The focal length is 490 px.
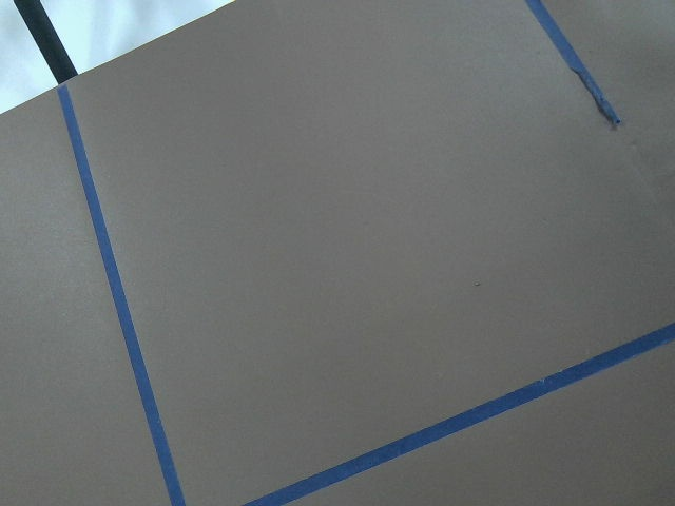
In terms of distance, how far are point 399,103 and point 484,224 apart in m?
0.121

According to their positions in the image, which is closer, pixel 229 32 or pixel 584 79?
pixel 584 79

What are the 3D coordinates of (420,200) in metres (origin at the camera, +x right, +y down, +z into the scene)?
(0.063, -0.043, 0.378)

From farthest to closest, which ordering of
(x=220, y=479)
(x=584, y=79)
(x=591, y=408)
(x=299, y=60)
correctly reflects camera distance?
(x=299, y=60) > (x=584, y=79) > (x=220, y=479) > (x=591, y=408)

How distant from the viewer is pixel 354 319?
0.365 meters

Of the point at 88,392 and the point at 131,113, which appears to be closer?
the point at 88,392

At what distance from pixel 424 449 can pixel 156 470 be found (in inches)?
7.77

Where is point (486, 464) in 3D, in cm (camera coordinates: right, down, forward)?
(10.0, 14.0, 32.9)

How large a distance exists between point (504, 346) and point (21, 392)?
379mm

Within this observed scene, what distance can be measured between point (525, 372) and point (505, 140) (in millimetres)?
174

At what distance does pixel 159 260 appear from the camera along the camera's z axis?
0.402 m

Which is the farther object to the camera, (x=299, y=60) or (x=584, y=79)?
(x=299, y=60)

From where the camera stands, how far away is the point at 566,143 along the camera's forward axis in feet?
1.211

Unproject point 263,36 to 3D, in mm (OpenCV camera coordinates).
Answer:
(-66, -195, 435)

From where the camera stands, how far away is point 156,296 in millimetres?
395

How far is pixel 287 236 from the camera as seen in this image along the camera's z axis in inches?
15.30

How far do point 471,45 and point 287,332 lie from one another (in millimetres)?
275

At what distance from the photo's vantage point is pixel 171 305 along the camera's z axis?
1.285 ft

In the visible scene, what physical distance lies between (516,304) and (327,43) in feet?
0.875

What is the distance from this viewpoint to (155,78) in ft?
1.456

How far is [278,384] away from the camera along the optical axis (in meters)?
0.363

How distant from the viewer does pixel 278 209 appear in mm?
395

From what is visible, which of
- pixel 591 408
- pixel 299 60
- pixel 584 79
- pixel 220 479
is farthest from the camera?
pixel 299 60
